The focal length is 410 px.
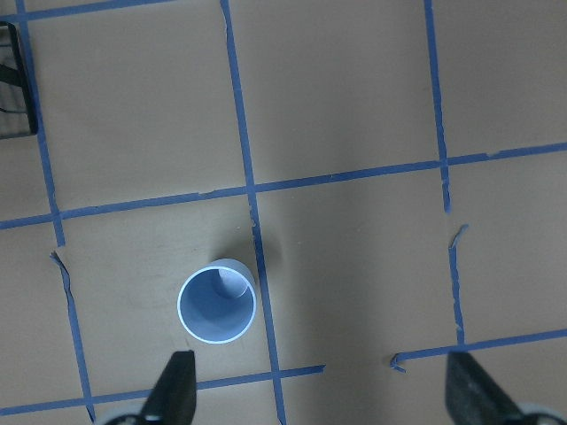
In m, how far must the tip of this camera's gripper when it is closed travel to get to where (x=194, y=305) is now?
0.32

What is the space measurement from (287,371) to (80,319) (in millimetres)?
269

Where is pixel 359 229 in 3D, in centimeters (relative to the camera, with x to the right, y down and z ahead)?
(9.2, 2.0, 51.3)

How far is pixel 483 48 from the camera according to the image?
49.8cm

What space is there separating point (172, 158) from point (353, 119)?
227 mm

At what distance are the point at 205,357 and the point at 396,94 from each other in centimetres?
40.5

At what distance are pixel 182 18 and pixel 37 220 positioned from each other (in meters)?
0.30

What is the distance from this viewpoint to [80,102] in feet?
1.61

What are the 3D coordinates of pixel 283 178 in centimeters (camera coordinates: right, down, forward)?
(-0.3, -4.4, 50.6)

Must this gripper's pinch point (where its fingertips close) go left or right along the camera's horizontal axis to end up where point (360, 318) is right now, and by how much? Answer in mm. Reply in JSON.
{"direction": "right", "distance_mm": 82}

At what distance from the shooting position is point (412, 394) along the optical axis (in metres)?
0.53

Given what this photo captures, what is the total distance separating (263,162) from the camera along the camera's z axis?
0.50 m

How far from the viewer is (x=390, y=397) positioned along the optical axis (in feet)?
1.74

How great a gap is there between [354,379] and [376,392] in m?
0.03

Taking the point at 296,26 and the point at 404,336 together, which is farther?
the point at 404,336

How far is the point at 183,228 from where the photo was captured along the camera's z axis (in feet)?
1.67

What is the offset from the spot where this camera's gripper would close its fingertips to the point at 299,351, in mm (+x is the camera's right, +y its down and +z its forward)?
(6, 117, 364)

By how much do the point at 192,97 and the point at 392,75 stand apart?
0.796 ft

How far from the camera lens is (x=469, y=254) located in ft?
1.70

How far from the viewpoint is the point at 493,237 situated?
0.52m

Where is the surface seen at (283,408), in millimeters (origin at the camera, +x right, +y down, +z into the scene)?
(-2, 251, 530)

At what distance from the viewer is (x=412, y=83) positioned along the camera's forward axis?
0.50 meters

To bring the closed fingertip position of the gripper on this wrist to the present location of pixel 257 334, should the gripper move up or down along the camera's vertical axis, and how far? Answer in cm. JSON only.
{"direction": "down", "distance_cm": 9.5}
